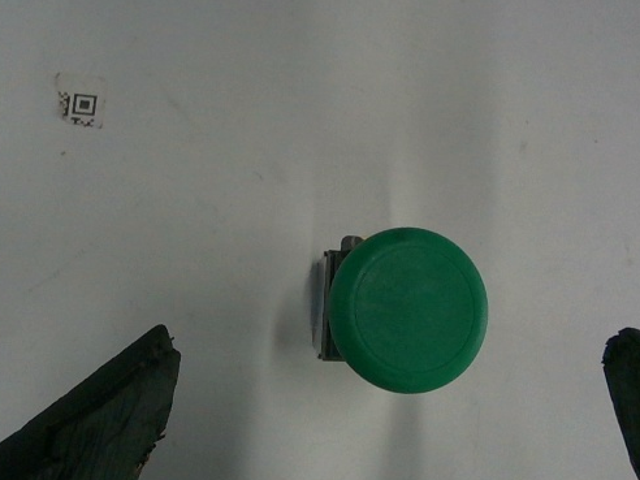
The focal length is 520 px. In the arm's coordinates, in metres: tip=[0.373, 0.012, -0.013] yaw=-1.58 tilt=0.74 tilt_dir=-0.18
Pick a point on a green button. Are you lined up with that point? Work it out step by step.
Green button: at (409, 311)
Where the gripper would land if lowered straight down: (373, 342)
Offset right in the picture ≈ 0.008 m
Offset up in the picture ≈ 0.007 m
Picture right, in the arm's axes = (cos(yaw), sin(yaw)) = (cos(-1.58), sin(-1.58)) = (-0.009, -1.000)
Picture up, in the arm's axes = (-sin(yaw), cos(yaw)) = (1.000, -0.009)
Move = offset right * picture right + offset up * picture up = 0.008 * (-0.009, -1.000) + 0.007 * (1.000, -0.009) = (0.007, -0.008) m
Target = tip + move = (0.373, 0.012) + (0.007, -0.008) = (0.380, 0.004) m
Length of the move = sqrt(0.007^2 + (-0.008)^2) = 0.011 m
Lined up (within 0.02 m)? 0.011 < 0.02, so yes
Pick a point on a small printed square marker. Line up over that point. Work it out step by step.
Small printed square marker: at (82, 104)
Where the gripper would land if lowered straight down: (373, 342)
Offset right in the picture ≈ -0.093 m
Offset up in the picture ≈ 0.081 m
Picture right, in the arm's axes = (cos(yaw), sin(yaw)) = (cos(-1.58), sin(-1.58)) = (-0.009, -1.000)
Picture up, in the arm's axes = (-sin(yaw), cos(yaw)) = (1.000, -0.009)
Move = offset right * picture right + offset up * picture up = -0.093 * (-0.009, -1.000) + 0.081 * (1.000, -0.009) = (0.082, 0.092) m
Target = tip + move = (0.373, 0.012) + (0.082, 0.092) = (0.455, 0.104) m
Length of the move = sqrt(0.082^2 + 0.092^2) = 0.123 m
Lined up already (within 0.02 m)? 0.123 >= 0.02, so no
